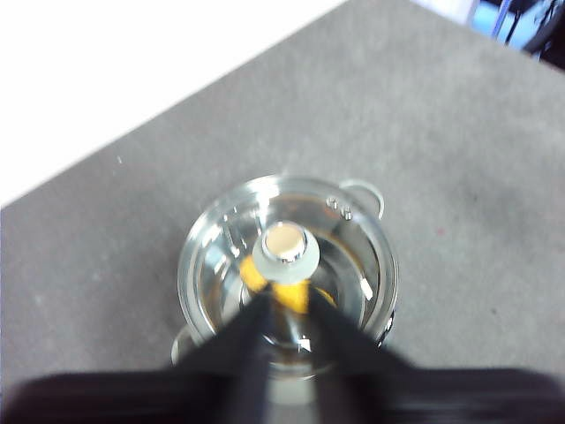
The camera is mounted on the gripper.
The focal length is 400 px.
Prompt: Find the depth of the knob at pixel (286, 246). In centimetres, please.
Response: Estimated at 39.4 cm.

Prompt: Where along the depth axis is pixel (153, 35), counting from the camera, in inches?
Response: Roughly 27.0 in from the viewpoint.

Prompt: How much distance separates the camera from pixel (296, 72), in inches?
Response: Roughly 32.4 in from the viewpoint.

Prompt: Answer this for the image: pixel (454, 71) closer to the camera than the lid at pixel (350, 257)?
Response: no

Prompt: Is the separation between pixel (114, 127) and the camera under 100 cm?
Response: yes

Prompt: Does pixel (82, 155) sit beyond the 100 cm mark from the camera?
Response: no

